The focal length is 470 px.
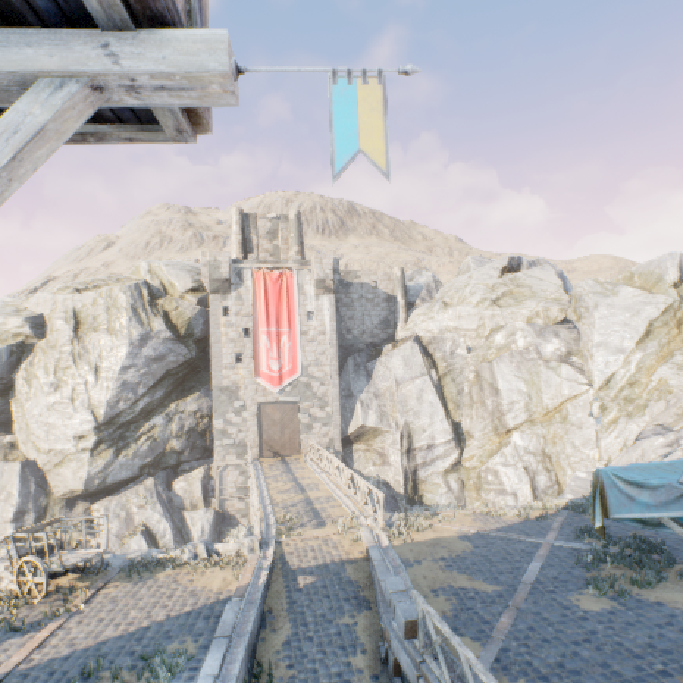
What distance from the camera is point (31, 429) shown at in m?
31.5

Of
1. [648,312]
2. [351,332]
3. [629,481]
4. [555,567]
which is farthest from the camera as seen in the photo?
[351,332]

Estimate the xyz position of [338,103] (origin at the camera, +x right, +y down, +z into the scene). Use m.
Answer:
(-0.01, -1.12, 2.29)

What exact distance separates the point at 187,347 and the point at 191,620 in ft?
84.6

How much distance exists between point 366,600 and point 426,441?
21603mm

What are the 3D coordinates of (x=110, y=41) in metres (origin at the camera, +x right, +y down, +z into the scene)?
(-1.00, -1.30, 2.16)

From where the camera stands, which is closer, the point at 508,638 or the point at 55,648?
the point at 508,638

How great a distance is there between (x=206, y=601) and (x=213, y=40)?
12.5 metres

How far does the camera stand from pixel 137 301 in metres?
34.0

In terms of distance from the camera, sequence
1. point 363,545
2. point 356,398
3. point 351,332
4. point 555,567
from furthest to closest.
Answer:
1. point 351,332
2. point 356,398
3. point 363,545
4. point 555,567

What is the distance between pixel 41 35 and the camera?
215cm

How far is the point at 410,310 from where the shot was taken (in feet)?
131

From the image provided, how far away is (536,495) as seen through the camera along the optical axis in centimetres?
2686

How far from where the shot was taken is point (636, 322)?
28.1 meters

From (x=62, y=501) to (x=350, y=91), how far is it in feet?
116

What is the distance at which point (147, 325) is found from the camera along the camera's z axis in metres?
33.4

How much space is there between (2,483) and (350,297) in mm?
26972

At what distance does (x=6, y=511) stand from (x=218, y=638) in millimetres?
26379

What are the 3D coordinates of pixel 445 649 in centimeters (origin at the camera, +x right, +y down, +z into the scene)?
(202, 594, 868)

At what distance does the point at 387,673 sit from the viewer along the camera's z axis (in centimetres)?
986

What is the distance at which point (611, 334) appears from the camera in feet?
93.0

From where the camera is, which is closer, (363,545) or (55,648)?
(55,648)

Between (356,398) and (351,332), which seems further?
(351,332)
